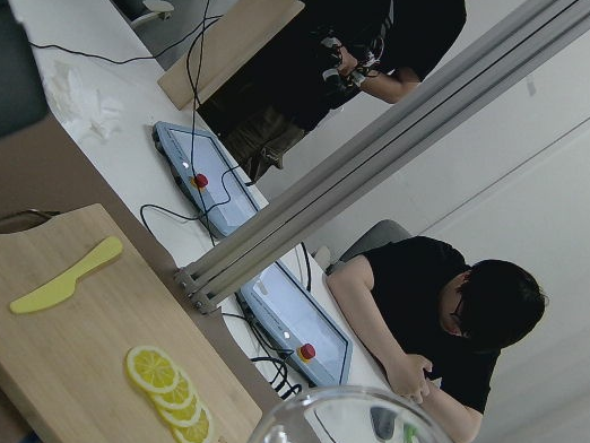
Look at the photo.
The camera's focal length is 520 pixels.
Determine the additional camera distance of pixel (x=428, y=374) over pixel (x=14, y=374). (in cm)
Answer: 101.8 cm.
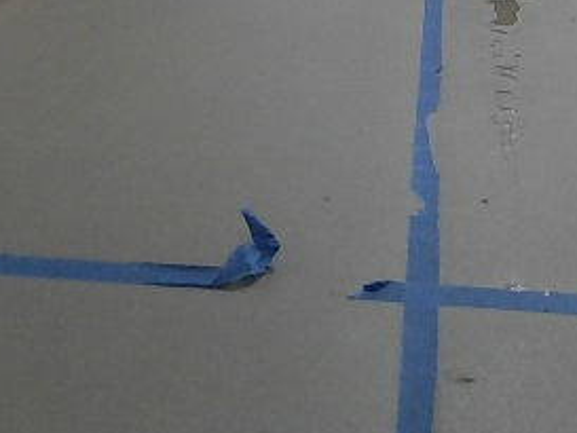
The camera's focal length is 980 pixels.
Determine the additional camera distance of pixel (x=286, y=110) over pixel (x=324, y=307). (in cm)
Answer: 11.5 cm.
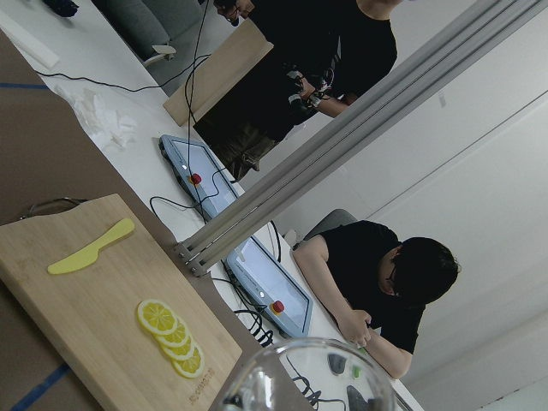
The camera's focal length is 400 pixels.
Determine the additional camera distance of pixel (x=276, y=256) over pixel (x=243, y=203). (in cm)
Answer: 62.9 cm.
